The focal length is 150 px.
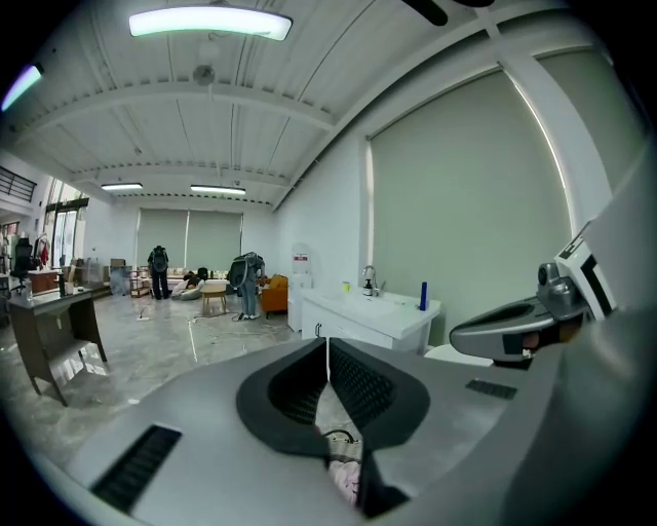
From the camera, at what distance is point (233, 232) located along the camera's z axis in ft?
13.34

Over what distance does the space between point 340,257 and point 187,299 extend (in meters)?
4.13

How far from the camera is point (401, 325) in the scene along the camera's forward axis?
0.62 meters

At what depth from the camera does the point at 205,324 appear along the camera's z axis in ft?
6.80

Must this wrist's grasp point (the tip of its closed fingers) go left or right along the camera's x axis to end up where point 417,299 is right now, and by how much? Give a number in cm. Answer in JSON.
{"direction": "right", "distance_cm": 61.7}

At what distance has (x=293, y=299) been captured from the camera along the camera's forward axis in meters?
2.22

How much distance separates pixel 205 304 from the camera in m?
2.96

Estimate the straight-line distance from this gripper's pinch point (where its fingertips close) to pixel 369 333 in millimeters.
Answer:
700

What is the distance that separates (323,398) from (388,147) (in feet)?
7.76

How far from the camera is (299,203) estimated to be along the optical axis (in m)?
3.02

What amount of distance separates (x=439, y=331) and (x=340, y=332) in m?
0.74

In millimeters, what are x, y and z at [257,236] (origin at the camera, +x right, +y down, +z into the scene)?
(-2072, -779, 4299)

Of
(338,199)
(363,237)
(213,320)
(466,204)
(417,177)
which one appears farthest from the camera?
(213,320)

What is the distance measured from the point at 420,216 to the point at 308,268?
5.517 feet

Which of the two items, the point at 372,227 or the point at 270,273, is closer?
the point at 372,227

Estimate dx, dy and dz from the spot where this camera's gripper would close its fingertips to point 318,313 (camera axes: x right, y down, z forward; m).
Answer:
(-0.077, 0.331, 1.036)

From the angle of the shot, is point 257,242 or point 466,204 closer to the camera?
point 466,204

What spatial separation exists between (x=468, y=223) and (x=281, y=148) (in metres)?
2.72

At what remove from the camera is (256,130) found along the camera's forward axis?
1.71 metres

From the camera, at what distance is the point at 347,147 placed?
1657 millimetres

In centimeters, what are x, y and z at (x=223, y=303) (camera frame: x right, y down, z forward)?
(-221.9, 85.7, 288.9)

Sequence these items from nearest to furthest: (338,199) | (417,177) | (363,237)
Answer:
(417,177) < (363,237) < (338,199)

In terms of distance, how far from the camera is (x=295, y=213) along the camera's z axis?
10.493 feet

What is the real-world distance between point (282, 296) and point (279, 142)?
8.551ft

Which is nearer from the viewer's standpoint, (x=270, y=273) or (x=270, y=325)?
(x=270, y=325)

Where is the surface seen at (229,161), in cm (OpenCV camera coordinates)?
(-185.9, -192.3, 234.3)

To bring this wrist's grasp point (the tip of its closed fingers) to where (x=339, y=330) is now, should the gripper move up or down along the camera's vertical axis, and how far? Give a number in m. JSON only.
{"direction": "down", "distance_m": 0.363}
